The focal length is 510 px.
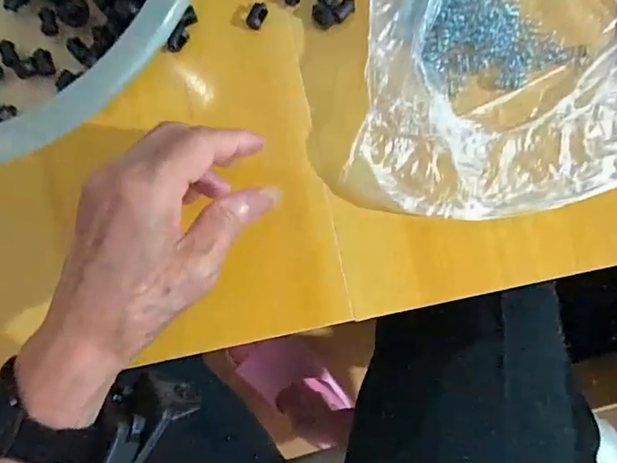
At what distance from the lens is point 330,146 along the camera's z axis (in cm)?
31.7

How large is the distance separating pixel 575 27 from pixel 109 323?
0.31m

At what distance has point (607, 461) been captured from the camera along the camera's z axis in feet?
1.43

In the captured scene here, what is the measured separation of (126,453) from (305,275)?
5.45 inches

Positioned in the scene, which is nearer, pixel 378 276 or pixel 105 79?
pixel 105 79

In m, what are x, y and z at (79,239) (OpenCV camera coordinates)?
(-0.100, 0.004, 0.221)

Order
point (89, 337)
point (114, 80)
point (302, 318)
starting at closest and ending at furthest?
point (89, 337) < point (114, 80) < point (302, 318)

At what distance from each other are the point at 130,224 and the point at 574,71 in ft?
0.88

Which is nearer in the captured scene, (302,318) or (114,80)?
(114,80)

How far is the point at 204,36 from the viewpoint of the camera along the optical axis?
0.32 m

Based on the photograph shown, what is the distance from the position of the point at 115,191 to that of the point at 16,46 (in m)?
0.17

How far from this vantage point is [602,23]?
319mm

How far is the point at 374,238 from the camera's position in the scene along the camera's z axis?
31.4 cm

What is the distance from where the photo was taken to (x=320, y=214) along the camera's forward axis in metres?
0.31

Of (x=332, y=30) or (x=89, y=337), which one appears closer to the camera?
(x=89, y=337)

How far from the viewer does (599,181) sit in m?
0.31

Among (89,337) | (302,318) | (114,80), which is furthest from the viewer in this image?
(302,318)

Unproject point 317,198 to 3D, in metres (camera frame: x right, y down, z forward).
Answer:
(0.005, -0.019, 0.314)

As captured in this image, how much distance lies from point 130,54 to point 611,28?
27.4cm

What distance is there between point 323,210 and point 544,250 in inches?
5.25

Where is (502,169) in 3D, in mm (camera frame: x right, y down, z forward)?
(115, -36, 311)

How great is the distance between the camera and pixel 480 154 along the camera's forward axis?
31.0 cm

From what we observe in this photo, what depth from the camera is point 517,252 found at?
30.9 cm
